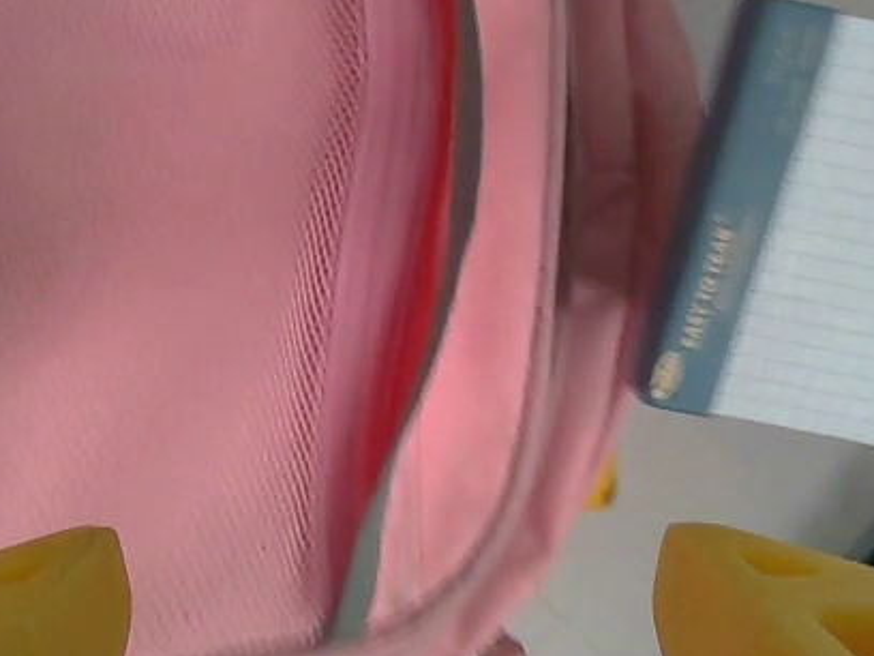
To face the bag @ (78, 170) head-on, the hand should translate fifty-five millimetres to the left and twenty-one millimetres up.
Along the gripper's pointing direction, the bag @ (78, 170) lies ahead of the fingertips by seventy millimetres.
